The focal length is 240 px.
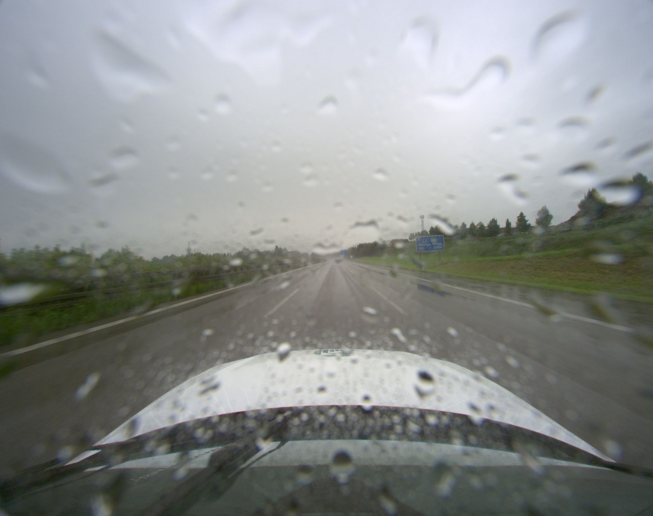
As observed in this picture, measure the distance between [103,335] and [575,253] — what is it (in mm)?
22772

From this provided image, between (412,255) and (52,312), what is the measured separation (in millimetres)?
30837

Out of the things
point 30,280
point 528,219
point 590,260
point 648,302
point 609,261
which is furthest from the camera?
point 528,219

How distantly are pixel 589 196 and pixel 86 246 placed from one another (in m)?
52.4

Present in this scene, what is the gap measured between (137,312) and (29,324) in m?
2.63

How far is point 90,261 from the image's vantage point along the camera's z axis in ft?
23.3

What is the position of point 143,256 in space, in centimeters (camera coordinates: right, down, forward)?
(-693, -1, 901)

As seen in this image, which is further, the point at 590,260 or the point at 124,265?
the point at 590,260

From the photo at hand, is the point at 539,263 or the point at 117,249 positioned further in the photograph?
the point at 539,263

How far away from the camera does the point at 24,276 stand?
17.6 ft

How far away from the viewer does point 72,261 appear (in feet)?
21.8

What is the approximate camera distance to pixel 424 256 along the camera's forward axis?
88.3 ft

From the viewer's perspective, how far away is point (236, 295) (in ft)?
34.2

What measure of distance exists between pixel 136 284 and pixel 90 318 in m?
3.23

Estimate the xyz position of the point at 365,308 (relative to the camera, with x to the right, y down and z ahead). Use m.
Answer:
(1.03, 1.53, 7.25)

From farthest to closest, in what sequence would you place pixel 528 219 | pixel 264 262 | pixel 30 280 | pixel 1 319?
pixel 528 219 > pixel 264 262 > pixel 30 280 > pixel 1 319

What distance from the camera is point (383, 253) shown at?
3234 centimetres

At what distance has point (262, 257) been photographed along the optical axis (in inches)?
949

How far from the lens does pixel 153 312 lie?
287 inches

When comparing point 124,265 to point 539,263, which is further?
point 539,263

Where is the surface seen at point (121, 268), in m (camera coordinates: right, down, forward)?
(-6.55, 0.37, 7.63)

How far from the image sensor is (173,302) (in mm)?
9263

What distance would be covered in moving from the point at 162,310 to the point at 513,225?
58202mm
